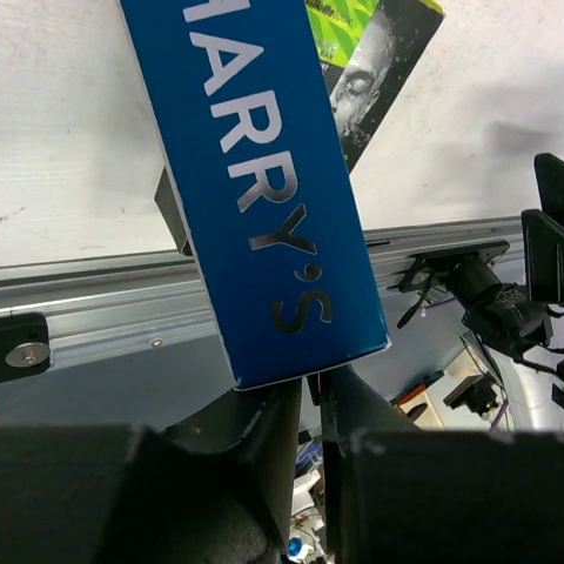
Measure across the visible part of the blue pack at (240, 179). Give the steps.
Real size ≈ 3.5 cm
Edges: (178, 197), (340, 151)
Size in pixels = √((340 − 178)² + (197 − 151)²) = 168 px
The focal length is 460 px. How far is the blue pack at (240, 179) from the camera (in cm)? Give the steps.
Depth = focal length × real size / size in pixels = 460 × 3.5 / 168 = 9.6 cm
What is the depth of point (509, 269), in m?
0.750
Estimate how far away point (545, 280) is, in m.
0.372
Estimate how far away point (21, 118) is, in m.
0.230
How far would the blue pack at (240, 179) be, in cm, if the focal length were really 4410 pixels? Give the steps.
Depth = focal length × real size / size in pixels = 4410 × 3.5 / 168 = 91.9 cm
